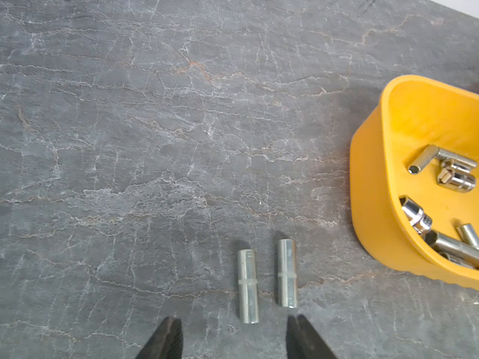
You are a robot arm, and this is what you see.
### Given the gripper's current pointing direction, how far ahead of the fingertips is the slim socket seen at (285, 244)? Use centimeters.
About 9.5 cm.

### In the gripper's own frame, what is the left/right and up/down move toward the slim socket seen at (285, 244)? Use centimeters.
Move the gripper 4.2 cm to the right and 4.0 cm down.

